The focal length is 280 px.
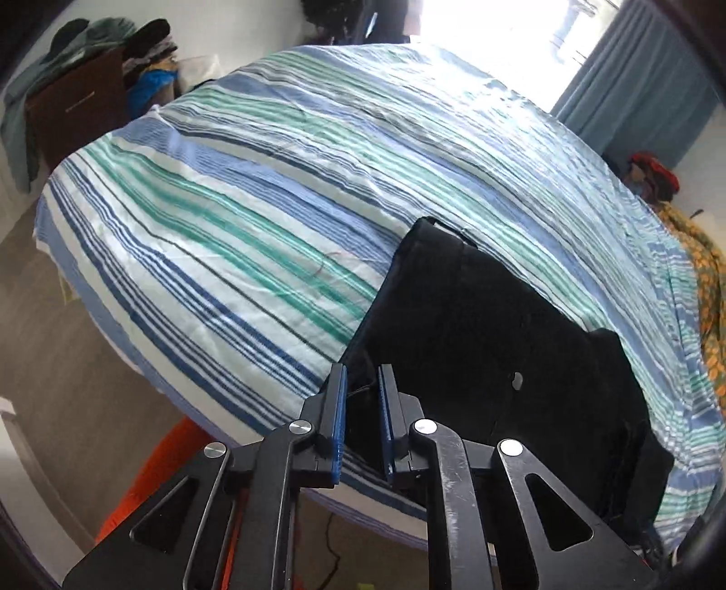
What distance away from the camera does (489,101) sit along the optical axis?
28.97 inches

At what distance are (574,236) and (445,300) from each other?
42.1cm

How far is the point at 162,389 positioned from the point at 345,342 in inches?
5.18

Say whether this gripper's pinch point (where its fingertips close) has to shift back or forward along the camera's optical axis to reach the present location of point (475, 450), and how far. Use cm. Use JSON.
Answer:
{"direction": "back", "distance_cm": 6.1}

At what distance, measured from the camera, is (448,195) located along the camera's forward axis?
31.7 cm

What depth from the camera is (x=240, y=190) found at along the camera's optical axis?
0.738 ft

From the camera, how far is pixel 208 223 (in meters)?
0.196

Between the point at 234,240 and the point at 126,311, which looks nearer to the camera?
the point at 126,311

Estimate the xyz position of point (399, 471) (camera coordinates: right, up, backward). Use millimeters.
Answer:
(11, -46, -66)

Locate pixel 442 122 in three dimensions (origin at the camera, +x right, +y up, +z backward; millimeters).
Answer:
(158, 346, -439)

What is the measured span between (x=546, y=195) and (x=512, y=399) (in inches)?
18.32

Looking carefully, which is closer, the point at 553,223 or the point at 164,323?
the point at 164,323

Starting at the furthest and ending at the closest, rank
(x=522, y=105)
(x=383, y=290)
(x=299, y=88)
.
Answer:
1. (x=522, y=105)
2. (x=299, y=88)
3. (x=383, y=290)

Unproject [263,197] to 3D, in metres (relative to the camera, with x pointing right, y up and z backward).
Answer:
(-0.086, 0.094, -0.227)

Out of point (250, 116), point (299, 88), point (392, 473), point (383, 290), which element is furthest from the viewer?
point (299, 88)

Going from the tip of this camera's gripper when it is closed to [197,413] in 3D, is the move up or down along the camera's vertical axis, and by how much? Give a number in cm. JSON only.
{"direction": "down", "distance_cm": 3.4}

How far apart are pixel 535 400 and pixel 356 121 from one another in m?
0.410

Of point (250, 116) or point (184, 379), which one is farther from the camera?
point (250, 116)

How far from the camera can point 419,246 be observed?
0.638 feet

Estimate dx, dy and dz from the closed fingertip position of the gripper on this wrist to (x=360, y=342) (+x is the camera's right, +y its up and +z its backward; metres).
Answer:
(0.001, 0.011, -0.034)

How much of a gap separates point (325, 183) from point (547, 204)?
1.378ft

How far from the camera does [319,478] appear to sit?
0.066 meters

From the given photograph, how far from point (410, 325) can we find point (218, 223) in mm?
168

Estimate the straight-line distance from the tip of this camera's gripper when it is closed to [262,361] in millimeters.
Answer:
64

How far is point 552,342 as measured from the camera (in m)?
0.192

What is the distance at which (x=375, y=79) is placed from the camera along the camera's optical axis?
46.7 cm

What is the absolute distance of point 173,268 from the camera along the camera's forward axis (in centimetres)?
16.4
